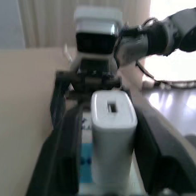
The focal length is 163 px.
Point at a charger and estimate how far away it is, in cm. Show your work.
Location: (114, 122)
Edges: (92, 143), (133, 142)
Size in pixels = sqrt((133 - 92)^2 + (143 - 142)^2) = 41 px
True size ≈ 2.1 cm
Distance from the camera = focal length * true size / size in pixels = 163 * 2.1 / 41 = 8.3 cm
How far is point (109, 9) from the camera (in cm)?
14.7
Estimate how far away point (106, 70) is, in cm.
18.6
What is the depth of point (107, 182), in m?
0.090
